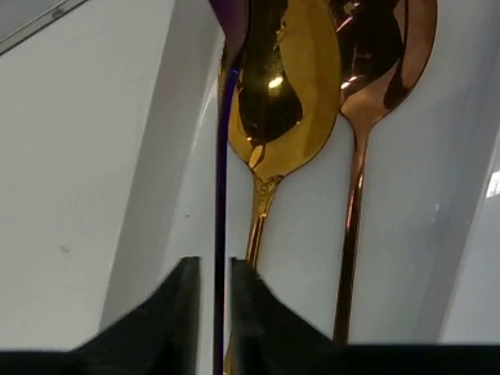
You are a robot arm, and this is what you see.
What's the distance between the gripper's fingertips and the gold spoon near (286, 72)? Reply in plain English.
The gap between the jaw tips and the gold spoon near (286, 72) is about 2.6 in.
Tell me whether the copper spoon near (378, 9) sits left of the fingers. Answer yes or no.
No.
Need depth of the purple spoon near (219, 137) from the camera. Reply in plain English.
In this image, the depth of the purple spoon near (219, 137) is roughly 7.2 in.
